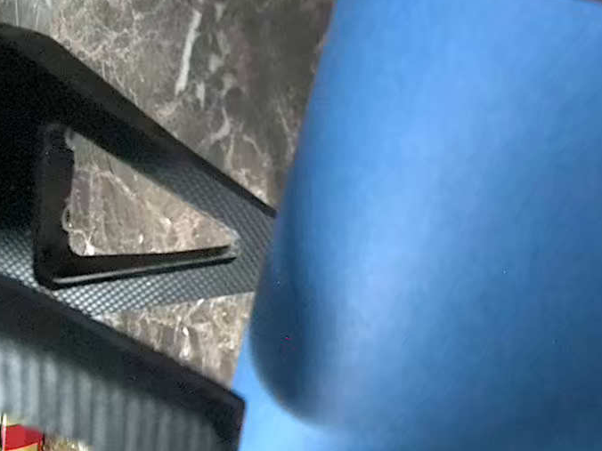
Which is nearer to the camera, would you say: point (215, 270) or point (189, 12)? Reply in plain English. Answer: Point (215, 270) and point (189, 12) differ in depth, and the closer of them is point (215, 270).
Which is nearer to the camera, would you say: point (531, 258) or point (139, 302)? Reply in plain English. Answer: Point (531, 258) and point (139, 302) differ in depth, and the closer of them is point (531, 258).
Which is nearer to the camera, would you say: point (208, 97) or point (336, 425)? Reply in plain English. Answer: Point (208, 97) and point (336, 425) differ in depth, and the closer of them is point (336, 425).
What distance separates point (595, 364) from the camera? Answer in cm. Reply in plain English. Answer: In this image, the depth of point (595, 364) is roughly 7.7 cm.
Distance, point (595, 364) to point (336, 425)? Answer in cm. Reply in plain English. Answer: A straight line from point (595, 364) to point (336, 425) would be 3.8 cm long.
